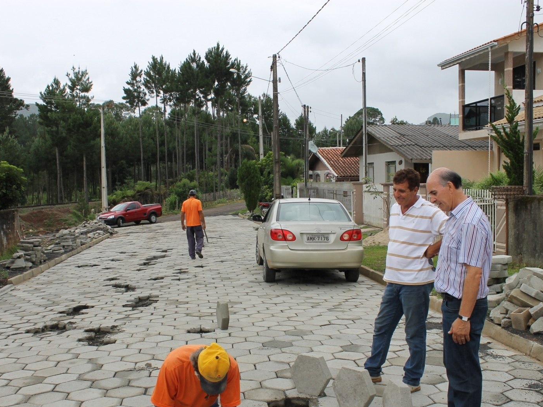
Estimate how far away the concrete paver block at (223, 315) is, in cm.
709.8
